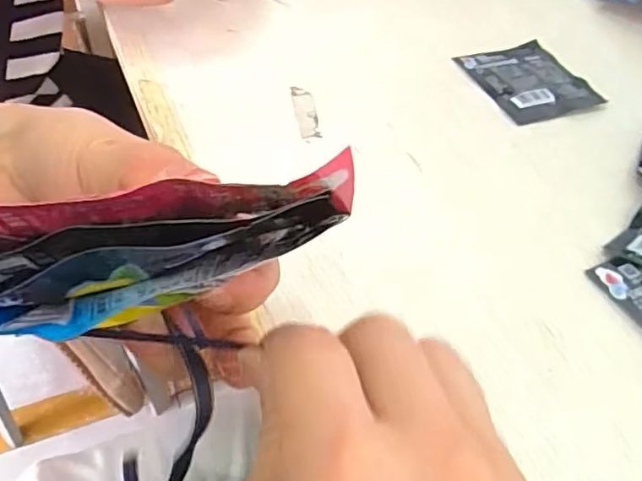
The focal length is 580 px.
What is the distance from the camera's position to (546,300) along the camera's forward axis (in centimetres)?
33.9

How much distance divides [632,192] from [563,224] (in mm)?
66

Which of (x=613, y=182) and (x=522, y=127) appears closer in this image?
(x=613, y=182)

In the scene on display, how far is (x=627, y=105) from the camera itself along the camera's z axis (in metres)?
0.49

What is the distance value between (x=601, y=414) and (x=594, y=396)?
1.0 centimetres

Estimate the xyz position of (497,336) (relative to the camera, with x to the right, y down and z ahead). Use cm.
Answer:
(9.7, 5.3, 32.1)

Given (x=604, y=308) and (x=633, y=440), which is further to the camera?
(x=604, y=308)

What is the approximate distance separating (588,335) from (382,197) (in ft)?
0.51

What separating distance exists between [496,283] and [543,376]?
2.54 inches

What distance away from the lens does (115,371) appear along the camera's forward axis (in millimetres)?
924

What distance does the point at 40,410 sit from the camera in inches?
40.16

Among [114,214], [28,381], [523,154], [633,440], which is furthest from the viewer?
[28,381]

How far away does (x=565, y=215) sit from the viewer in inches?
15.32

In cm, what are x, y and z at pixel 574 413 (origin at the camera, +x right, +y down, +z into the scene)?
(12.6, 8.6, 28.9)

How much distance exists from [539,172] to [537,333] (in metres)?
0.14

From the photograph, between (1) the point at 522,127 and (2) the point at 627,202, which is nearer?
(2) the point at 627,202

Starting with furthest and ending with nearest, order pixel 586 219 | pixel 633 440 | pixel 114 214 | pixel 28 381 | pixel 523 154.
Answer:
pixel 28 381
pixel 523 154
pixel 586 219
pixel 633 440
pixel 114 214

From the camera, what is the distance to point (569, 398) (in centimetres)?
29.4

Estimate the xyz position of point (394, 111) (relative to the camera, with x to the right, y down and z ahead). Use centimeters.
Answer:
(5.7, -10.1, 45.6)

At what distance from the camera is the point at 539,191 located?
0.40 metres

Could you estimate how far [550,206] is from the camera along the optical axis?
0.40m

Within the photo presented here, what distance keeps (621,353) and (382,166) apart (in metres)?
0.20

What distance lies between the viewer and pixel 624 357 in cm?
31.3
